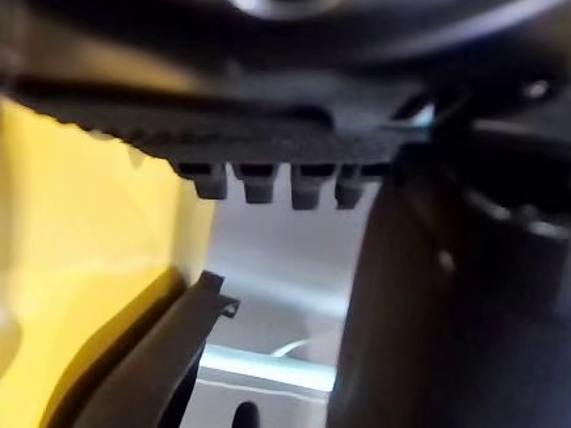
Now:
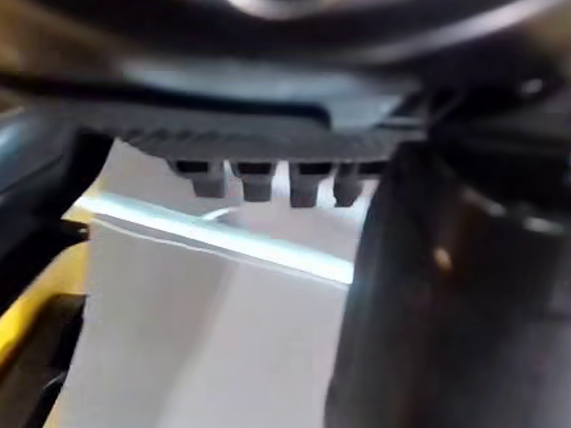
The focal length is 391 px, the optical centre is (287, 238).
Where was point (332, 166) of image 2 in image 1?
on the gripper
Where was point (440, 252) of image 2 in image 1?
on the gripper
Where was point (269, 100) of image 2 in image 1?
on the gripper
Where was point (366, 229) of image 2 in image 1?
on the gripper
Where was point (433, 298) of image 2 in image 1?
on the gripper
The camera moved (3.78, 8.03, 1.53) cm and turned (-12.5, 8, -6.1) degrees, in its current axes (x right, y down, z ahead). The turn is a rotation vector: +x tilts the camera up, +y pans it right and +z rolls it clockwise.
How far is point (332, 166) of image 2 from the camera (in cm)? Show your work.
Same point in image 1: it moves with the camera, so can't triangulate
Depth by eye: about 10.2 cm
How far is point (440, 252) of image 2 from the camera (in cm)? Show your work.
Same point in image 1: it moves with the camera, so can't triangulate
Depth by eye: about 4.9 cm
